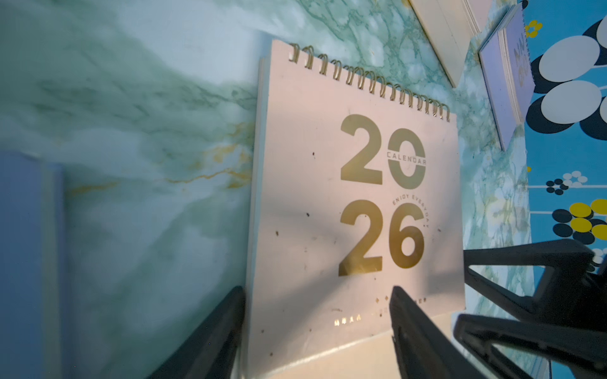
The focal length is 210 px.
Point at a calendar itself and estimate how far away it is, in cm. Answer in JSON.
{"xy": [357, 199], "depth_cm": 11.9}
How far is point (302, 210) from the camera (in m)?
0.10
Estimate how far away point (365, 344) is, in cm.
14.5
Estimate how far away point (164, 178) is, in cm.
8.2
